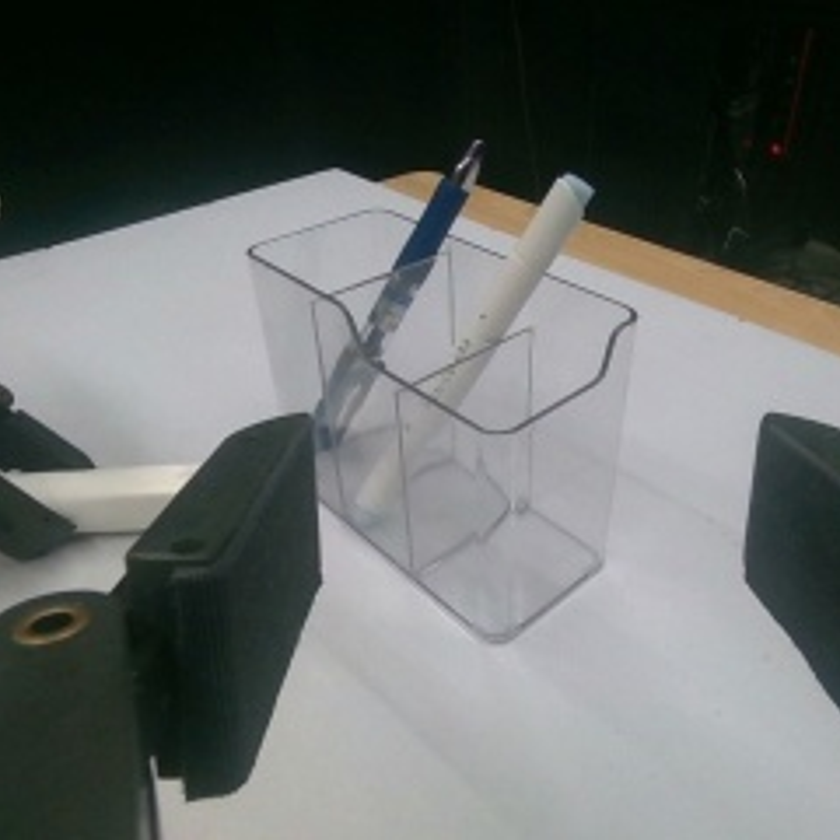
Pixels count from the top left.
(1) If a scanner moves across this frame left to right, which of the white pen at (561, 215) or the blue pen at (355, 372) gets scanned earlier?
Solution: The blue pen
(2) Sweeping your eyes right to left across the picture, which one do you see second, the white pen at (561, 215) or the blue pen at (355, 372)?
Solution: The blue pen
